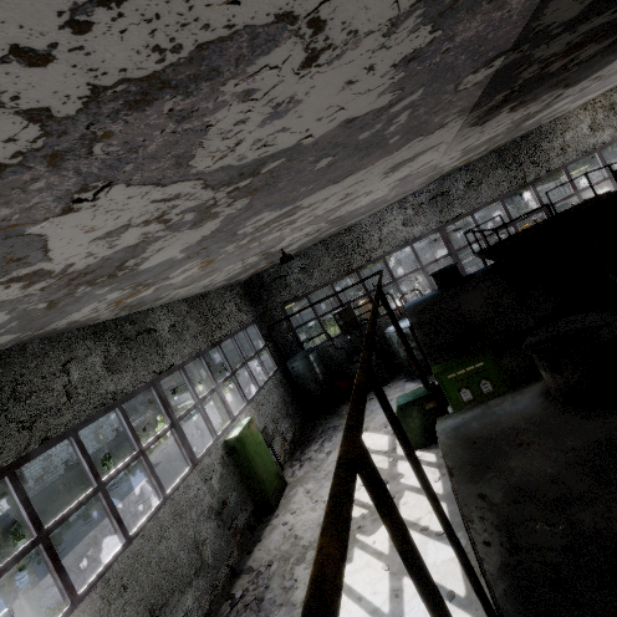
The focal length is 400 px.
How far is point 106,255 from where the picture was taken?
4739 millimetres

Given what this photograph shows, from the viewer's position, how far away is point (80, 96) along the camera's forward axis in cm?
196

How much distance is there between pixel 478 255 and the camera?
1165 centimetres

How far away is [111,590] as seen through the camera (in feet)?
23.7

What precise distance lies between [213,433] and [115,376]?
3.70 meters

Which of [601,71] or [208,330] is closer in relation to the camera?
[601,71]

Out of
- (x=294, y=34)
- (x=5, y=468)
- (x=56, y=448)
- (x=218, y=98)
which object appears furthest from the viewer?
(x=56, y=448)

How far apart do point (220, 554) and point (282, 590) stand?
1.97 metres

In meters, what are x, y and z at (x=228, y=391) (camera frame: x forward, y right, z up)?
(35.88, -7.10, -7.18)

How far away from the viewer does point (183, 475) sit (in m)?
9.98

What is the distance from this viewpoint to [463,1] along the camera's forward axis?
2862 millimetres

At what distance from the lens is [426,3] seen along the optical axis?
2633 millimetres

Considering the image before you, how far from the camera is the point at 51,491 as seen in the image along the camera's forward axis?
2658 cm

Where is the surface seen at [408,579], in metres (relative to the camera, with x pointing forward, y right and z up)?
(7.44, 1.79, -4.79)

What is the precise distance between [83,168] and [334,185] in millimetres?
5189

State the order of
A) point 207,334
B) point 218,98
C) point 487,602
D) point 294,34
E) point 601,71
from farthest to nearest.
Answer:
point 207,334
point 601,71
point 487,602
point 218,98
point 294,34

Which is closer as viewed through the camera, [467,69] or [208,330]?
[467,69]

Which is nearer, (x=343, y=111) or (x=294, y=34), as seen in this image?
(x=294, y=34)

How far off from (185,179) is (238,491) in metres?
10.2

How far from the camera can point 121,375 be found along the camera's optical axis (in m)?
9.42

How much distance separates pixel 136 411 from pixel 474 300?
5681 cm

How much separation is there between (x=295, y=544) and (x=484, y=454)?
839 cm

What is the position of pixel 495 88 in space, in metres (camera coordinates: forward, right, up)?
(5.98, 2.93, 3.45)
